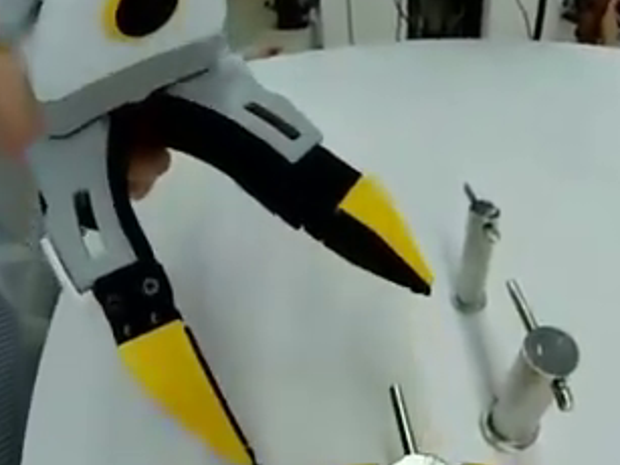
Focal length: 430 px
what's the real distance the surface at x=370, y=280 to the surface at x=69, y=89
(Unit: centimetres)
about 17.7 centimetres
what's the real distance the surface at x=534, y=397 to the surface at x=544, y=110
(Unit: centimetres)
about 32.9 centimetres
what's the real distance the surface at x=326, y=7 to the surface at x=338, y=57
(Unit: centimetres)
about 154.2 centimetres
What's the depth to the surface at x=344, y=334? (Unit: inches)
about 8.3 inches
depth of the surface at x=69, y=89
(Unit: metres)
about 0.119 metres
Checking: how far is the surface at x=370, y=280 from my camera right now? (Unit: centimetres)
about 23.3 centimetres
